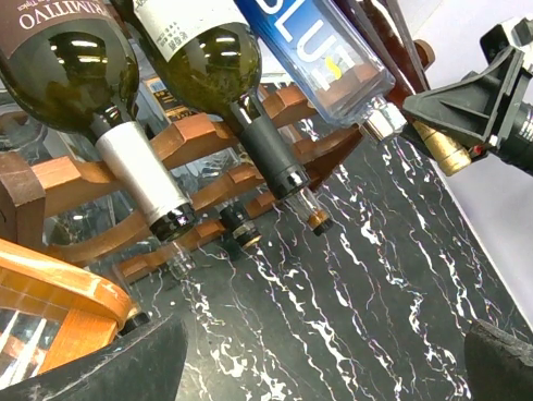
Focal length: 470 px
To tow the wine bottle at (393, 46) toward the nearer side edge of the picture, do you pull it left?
No
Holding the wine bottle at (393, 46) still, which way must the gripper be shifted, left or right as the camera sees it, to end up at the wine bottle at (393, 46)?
Right
